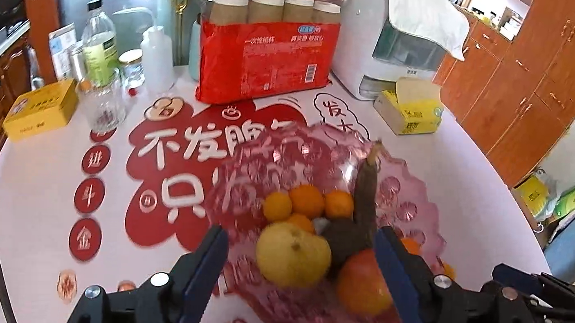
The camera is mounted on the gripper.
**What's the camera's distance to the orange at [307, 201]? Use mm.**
about 300 mm

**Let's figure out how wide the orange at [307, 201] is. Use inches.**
about 1.6 in

